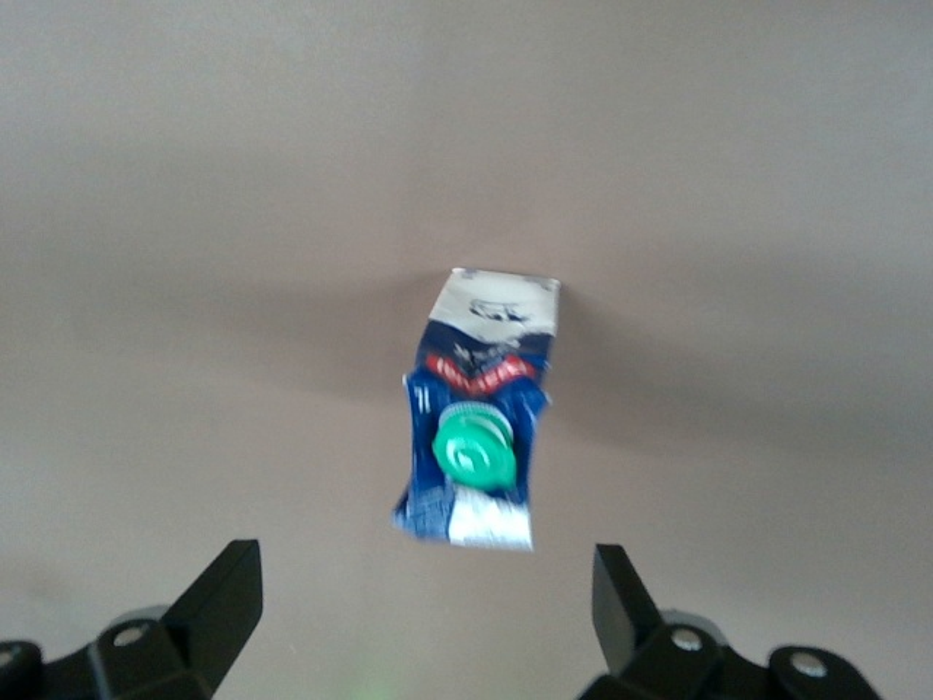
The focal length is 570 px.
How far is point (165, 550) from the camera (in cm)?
54.6
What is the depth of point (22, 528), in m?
0.560
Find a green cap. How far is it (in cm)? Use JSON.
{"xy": [471, 445], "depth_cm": 22.2}
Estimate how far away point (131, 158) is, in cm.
40.3
